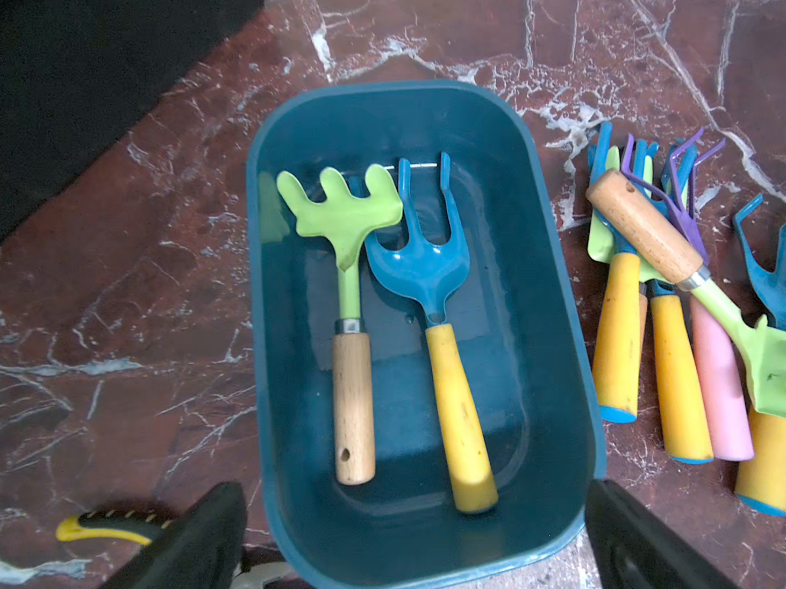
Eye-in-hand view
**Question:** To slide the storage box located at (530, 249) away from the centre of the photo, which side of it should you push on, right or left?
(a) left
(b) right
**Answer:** a

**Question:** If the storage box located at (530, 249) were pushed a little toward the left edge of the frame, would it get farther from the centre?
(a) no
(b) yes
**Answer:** a

